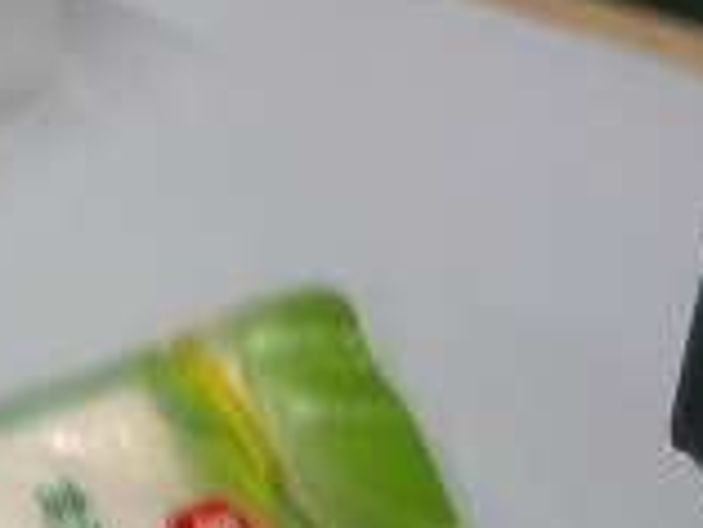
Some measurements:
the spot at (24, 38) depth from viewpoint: 34 centimetres
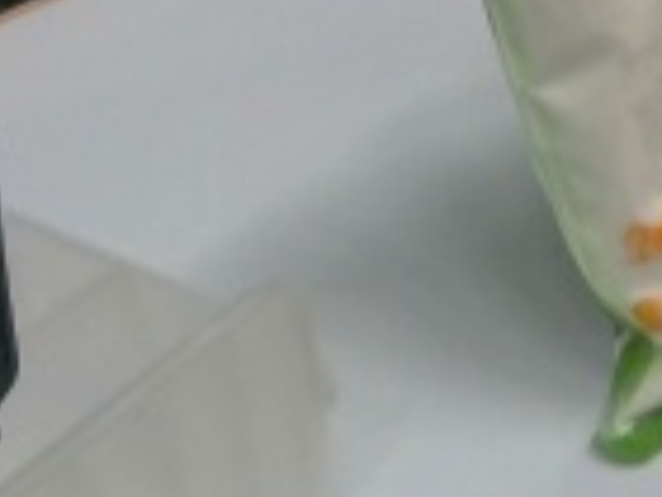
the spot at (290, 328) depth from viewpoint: 17 centimetres
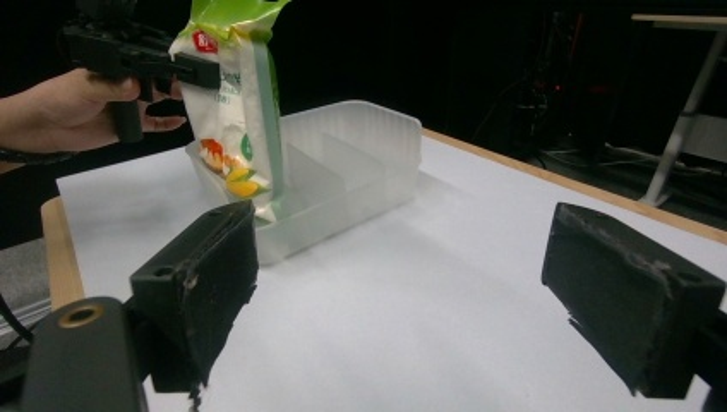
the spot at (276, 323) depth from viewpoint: 30 centimetres
